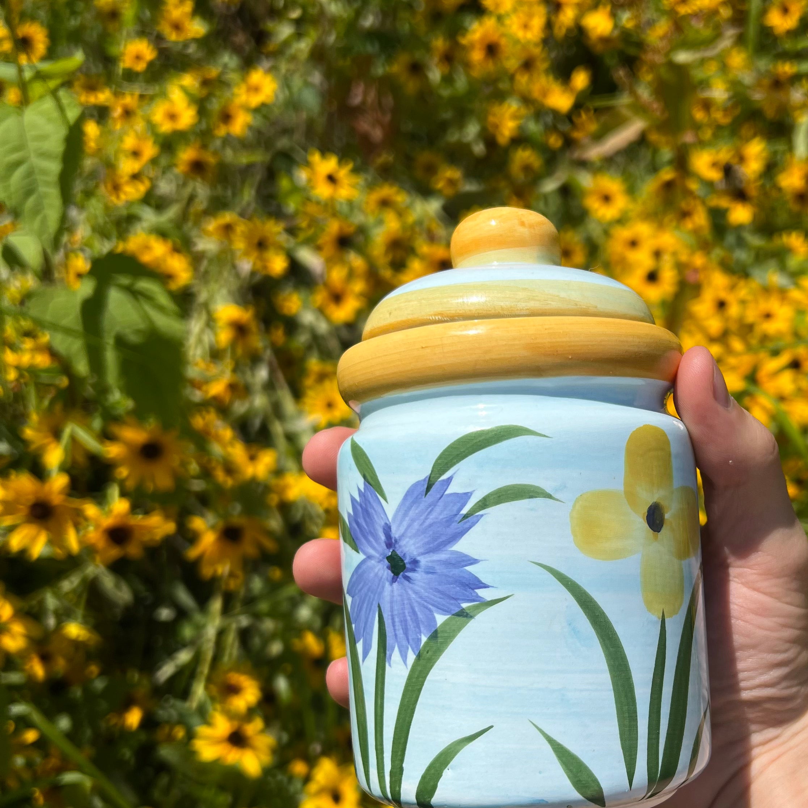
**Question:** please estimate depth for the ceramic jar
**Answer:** approx. 35.3 centimeters

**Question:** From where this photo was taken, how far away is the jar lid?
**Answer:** approx. 36.0 centimeters

